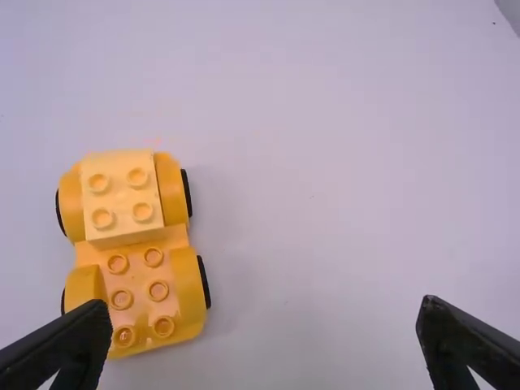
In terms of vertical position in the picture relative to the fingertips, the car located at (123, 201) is further up.
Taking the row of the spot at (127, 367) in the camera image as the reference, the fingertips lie above it.
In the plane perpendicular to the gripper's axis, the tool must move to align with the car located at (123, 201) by 6.0 centimeters left and 1.2 centimeters up.
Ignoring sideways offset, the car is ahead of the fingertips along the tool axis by 5.2 centimeters.
